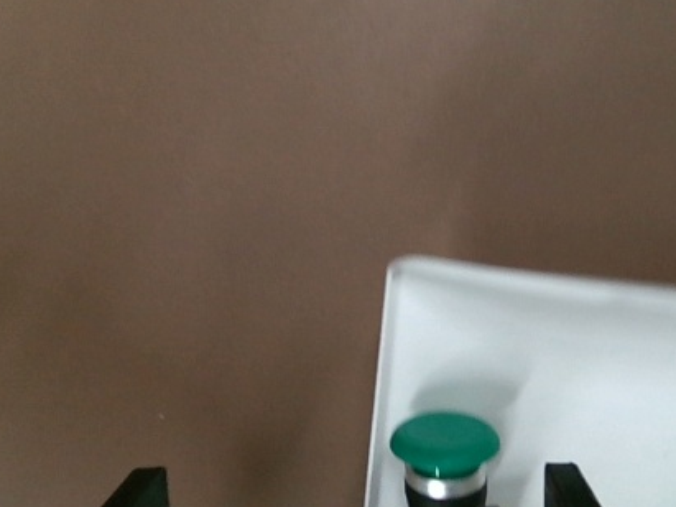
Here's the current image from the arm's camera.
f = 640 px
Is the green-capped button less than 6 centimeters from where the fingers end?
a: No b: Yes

a

